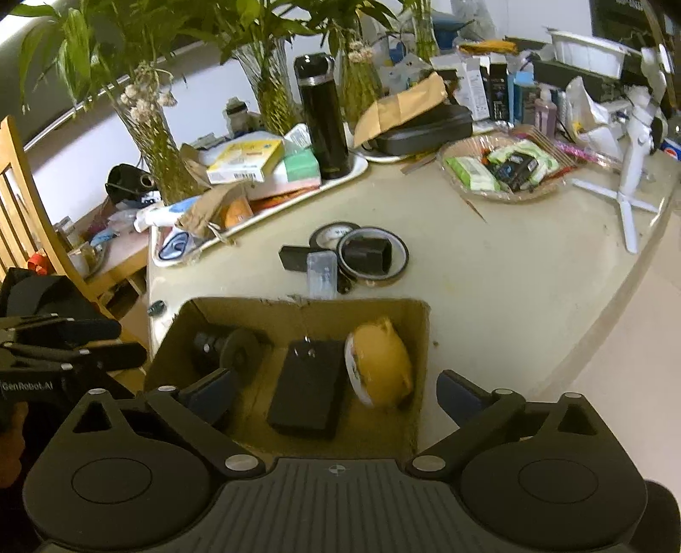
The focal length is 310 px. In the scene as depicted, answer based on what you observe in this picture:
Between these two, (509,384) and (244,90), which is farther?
(244,90)

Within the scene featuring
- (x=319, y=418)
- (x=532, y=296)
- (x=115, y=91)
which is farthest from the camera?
(x=115, y=91)

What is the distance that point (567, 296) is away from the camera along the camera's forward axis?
30.2 centimetres

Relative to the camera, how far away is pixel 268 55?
18.80 inches

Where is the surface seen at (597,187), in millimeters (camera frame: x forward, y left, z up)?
(399, -463, 191)

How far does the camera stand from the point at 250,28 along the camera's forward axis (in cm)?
42.5

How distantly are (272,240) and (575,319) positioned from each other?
1.410ft

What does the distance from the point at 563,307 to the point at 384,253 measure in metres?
0.219

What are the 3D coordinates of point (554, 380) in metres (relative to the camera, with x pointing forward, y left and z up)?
(0.246, -0.209, -0.081)

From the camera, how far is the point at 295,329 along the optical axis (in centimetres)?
30.1

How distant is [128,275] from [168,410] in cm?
89.3

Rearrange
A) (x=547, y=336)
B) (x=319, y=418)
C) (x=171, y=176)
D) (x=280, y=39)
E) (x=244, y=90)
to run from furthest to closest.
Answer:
1. (x=244, y=90)
2. (x=171, y=176)
3. (x=280, y=39)
4. (x=547, y=336)
5. (x=319, y=418)

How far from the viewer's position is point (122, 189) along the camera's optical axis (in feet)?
2.294

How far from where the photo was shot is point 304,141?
0.559 meters

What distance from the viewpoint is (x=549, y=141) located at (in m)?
0.472

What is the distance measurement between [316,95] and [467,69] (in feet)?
1.344

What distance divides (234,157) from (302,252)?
0.266 meters

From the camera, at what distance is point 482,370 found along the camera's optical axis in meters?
0.273

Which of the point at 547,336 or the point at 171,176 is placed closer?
the point at 547,336

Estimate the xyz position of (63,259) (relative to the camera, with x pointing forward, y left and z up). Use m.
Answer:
(0.529, 0.626, 0.083)

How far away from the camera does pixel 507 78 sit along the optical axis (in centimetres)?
55.5

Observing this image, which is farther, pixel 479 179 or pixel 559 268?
pixel 479 179

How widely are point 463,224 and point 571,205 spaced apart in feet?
0.699
